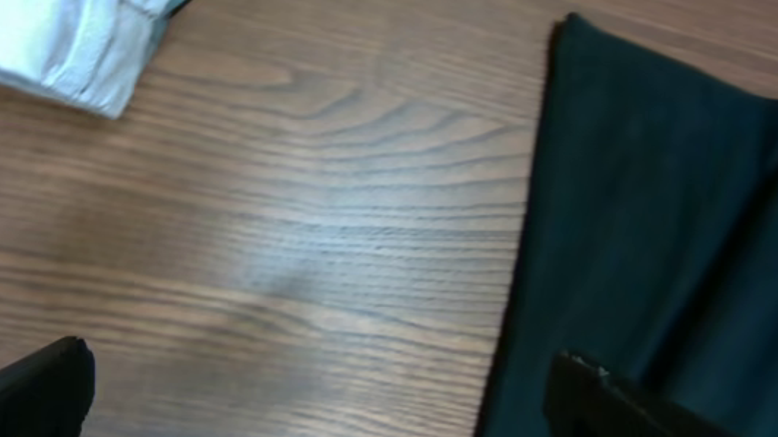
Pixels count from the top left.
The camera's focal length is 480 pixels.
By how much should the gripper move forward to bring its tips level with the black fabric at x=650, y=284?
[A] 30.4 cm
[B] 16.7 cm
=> B
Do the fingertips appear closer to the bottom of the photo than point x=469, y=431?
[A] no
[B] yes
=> A
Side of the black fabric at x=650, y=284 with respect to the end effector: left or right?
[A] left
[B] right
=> B
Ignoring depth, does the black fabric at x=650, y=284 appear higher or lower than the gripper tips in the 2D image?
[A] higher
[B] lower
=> A
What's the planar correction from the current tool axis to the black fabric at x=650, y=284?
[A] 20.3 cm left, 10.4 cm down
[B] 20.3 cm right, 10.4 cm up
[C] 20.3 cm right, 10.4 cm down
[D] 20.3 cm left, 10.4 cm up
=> C
